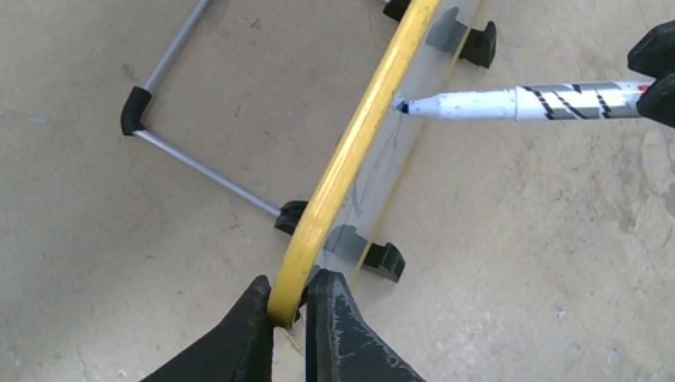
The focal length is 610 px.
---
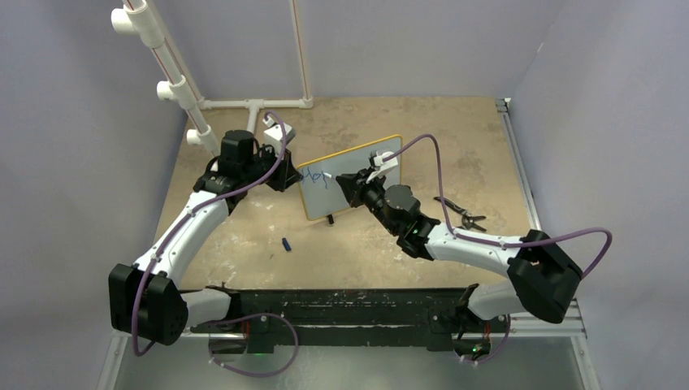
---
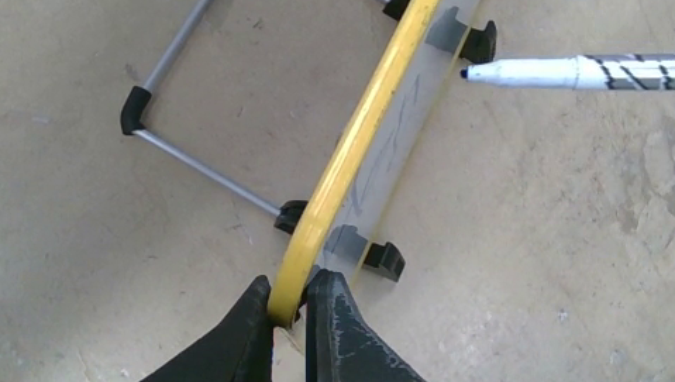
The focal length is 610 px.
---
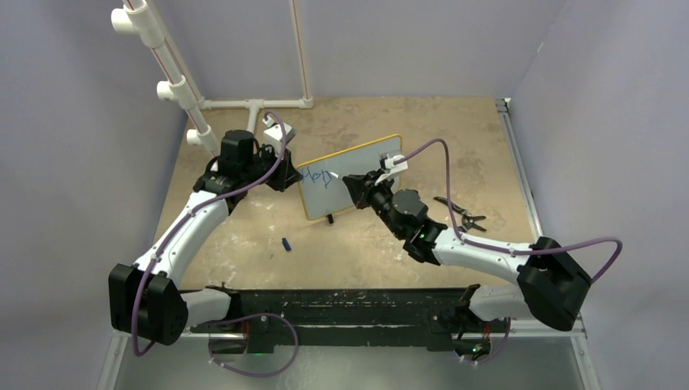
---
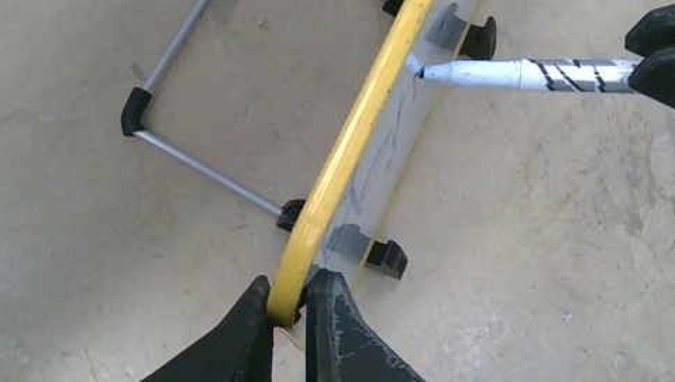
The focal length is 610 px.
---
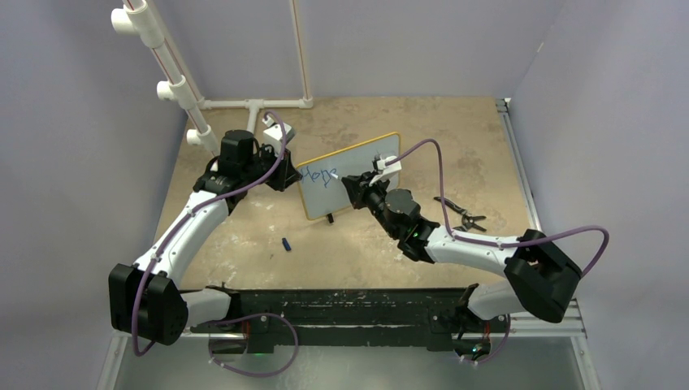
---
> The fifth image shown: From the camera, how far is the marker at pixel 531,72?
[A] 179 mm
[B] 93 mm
A
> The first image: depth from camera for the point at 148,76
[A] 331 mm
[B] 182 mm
A
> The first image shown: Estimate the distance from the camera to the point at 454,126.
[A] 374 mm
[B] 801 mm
A
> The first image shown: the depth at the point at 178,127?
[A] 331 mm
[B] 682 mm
A
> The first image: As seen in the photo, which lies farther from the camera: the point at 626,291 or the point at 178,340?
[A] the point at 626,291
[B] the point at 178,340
A
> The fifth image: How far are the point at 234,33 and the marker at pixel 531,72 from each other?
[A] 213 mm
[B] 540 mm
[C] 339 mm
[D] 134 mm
A
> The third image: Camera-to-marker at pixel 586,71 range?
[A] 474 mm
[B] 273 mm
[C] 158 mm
C
